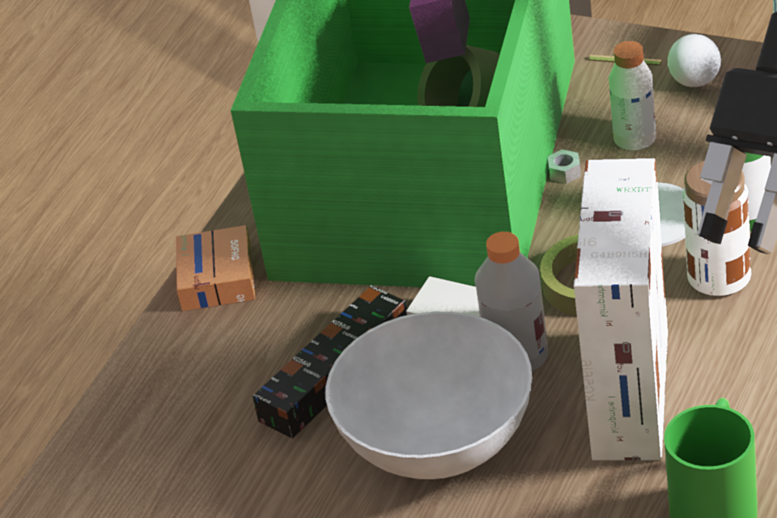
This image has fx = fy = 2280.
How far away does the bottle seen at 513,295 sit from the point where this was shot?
211 centimeters
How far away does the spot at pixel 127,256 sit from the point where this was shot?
364 centimeters
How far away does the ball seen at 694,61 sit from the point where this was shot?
243 centimeters
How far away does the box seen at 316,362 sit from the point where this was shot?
217 centimeters
